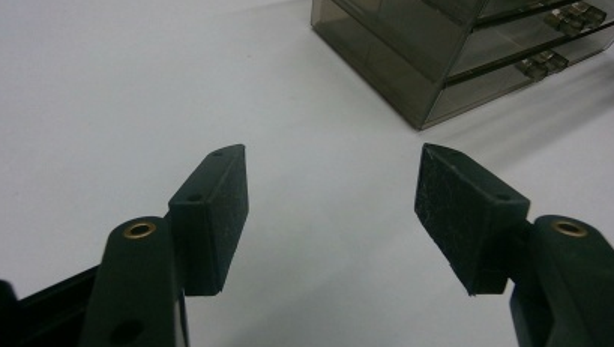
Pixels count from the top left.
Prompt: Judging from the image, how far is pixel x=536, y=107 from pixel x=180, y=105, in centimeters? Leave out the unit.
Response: 25.1

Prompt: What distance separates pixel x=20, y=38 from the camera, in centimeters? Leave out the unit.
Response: 22.8

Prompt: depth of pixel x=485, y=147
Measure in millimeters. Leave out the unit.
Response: 207

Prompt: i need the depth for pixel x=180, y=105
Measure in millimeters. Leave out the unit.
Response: 205

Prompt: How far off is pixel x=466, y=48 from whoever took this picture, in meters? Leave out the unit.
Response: 0.166

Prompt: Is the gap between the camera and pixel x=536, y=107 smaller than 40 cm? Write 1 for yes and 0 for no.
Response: 1

